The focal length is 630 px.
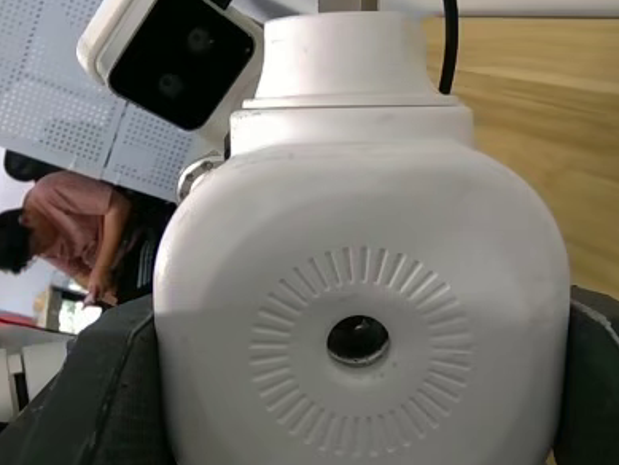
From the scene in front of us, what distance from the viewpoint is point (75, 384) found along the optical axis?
0.070 metres

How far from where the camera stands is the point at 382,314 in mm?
82

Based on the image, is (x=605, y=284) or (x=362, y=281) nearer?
(x=362, y=281)

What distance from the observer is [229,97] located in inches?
9.79

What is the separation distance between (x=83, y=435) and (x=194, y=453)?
2.7 centimetres

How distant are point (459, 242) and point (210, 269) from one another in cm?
3.2

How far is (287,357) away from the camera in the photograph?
0.083 metres

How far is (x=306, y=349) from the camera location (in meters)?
0.083

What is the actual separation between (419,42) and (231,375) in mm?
56

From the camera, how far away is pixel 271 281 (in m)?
0.080

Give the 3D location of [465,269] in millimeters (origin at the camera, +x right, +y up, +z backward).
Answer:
(20, -5, -80)

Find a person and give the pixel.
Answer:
(85, 223)

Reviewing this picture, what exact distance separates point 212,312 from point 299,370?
0.047ft

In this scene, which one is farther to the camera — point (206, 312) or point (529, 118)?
point (529, 118)

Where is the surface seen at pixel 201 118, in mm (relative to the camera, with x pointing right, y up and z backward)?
(-43, 45, -248)

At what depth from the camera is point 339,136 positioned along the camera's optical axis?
84 mm

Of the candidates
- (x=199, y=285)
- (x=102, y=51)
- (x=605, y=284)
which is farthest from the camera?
(x=605, y=284)

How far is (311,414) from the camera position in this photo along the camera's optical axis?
3.36 inches
